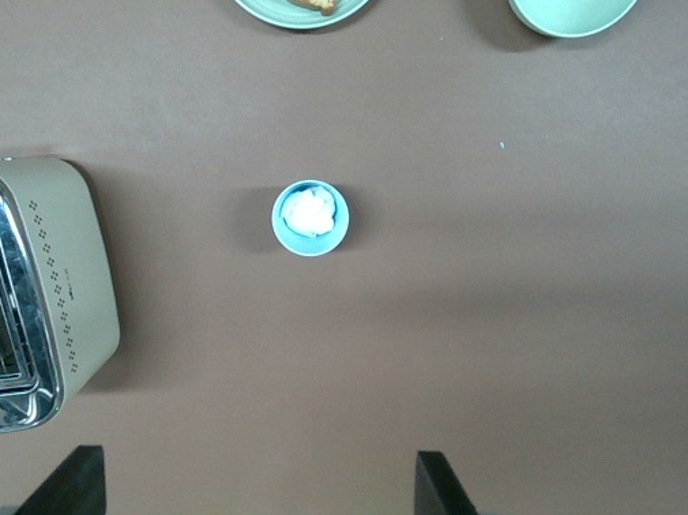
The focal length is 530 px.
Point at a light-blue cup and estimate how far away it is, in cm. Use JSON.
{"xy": [300, 245], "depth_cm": 57.9}
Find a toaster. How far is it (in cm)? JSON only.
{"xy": [7, 233], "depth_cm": 44.4}
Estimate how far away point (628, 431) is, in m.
0.663
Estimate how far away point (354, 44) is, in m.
0.566
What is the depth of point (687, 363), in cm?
64.0
